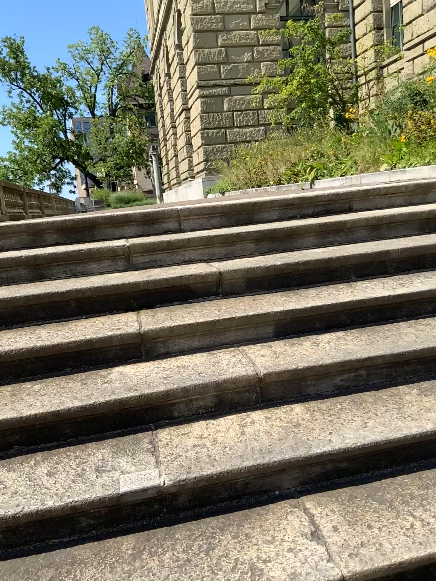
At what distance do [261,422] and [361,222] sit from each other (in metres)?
1.54

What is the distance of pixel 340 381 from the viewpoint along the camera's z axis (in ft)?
6.09

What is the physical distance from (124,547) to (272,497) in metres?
0.46

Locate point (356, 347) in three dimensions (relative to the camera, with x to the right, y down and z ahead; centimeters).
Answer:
(55, 25, 190)

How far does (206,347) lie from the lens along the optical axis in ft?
6.59

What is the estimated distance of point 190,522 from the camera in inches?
55.3

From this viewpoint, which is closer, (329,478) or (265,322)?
(329,478)

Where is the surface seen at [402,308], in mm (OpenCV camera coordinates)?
(832, 110, 2168)

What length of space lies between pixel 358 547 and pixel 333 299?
1.10 metres

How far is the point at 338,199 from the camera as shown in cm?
294

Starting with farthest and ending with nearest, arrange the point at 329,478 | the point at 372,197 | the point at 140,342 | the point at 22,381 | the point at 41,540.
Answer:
the point at 372,197
the point at 140,342
the point at 22,381
the point at 329,478
the point at 41,540

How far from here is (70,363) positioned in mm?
1937

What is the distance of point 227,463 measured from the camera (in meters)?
1.44

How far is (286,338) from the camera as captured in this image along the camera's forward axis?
6.69 feet

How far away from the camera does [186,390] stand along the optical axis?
1705mm

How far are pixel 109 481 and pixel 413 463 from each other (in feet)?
3.19

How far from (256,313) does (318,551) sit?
1.01 m

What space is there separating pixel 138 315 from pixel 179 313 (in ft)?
0.58

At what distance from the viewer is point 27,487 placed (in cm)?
140

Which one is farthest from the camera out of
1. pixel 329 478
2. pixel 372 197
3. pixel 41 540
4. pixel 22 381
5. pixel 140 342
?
pixel 372 197

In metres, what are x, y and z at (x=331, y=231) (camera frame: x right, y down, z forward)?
(0.64, -0.30, 2.71)

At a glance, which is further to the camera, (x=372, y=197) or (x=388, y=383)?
(x=372, y=197)
